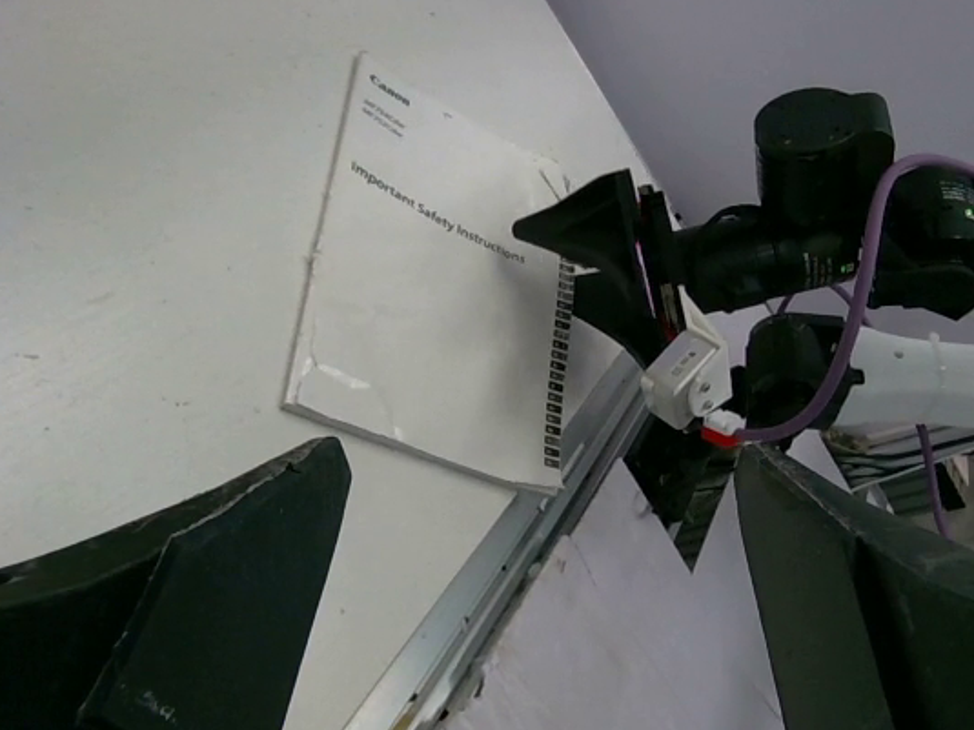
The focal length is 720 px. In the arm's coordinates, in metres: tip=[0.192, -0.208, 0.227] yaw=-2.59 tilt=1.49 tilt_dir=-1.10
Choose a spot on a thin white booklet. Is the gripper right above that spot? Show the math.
Thin white booklet: at (434, 328)
Going straight down, the gripper lands at: (148, 621)
Error right in the image ≈ 0.103 m
Error up in the image ≈ 0.190 m
Image right, in the arm's axes = (cos(yaw), sin(yaw)) = (cos(-2.59), sin(-2.59)) = (-0.852, -0.524)
Image up, in the arm's axes = (-sin(yaw), cos(yaw)) = (0.524, -0.852)
Move = error right × image right + error up × image up = 0.103 × (-0.852, -0.524) + 0.190 × (0.524, -0.852) = (0.012, -0.216) m
New position = tip + move = (0.192, -0.208) + (0.012, -0.216) = (0.204, -0.424) m
Length of the move = √(0.012² + (-0.216)²) = 0.216 m
Lined up (within 0.02 m)? 0.216 ≥ 0.02, so no
